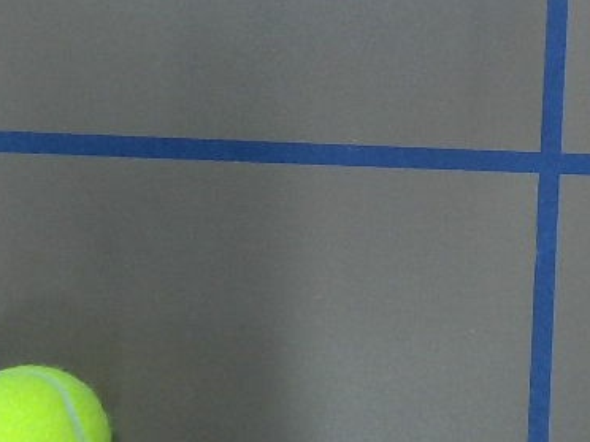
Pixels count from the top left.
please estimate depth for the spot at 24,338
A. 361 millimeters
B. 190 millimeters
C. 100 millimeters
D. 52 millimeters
A.
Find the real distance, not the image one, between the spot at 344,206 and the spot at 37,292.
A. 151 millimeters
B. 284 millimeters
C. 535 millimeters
A.
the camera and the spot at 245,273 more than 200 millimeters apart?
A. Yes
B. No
A.
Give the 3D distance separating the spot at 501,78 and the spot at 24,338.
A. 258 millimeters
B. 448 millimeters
A.
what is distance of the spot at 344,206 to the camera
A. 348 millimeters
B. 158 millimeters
A.
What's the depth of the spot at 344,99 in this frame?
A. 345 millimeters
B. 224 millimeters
A.
